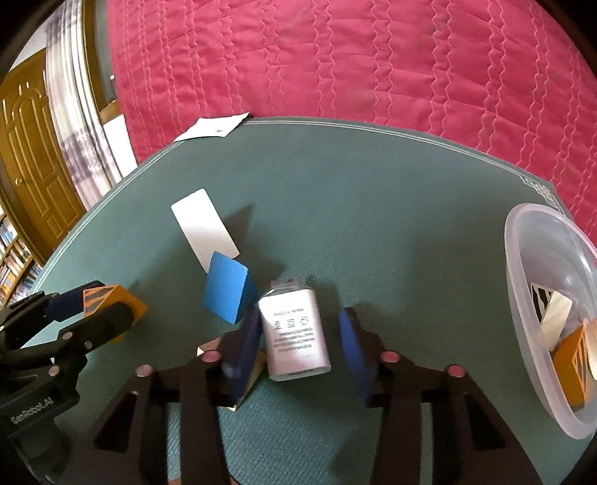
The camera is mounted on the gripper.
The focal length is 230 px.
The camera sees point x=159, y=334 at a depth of 0.128m.
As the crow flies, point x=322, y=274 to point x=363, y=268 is 0.029m.
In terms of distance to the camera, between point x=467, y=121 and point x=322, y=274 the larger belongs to point x=467, y=121.
